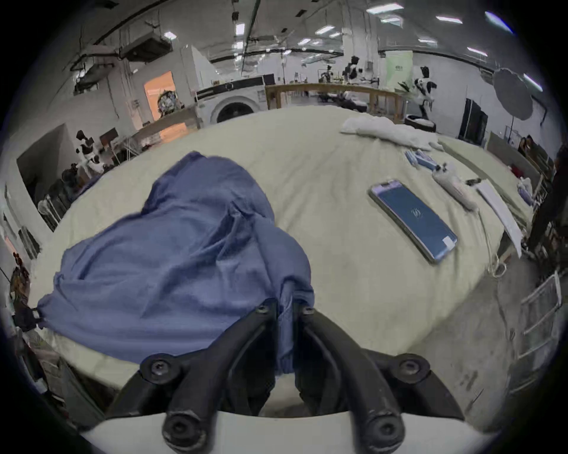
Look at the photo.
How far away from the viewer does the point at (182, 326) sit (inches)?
about 6.3 in

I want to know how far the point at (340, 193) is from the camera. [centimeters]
about 24.9 cm

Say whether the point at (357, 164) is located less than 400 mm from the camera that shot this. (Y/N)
Y

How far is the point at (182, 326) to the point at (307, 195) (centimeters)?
about 25.3 cm

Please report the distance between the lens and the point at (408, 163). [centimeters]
about 30.4 cm

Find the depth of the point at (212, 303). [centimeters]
about 17.9 cm

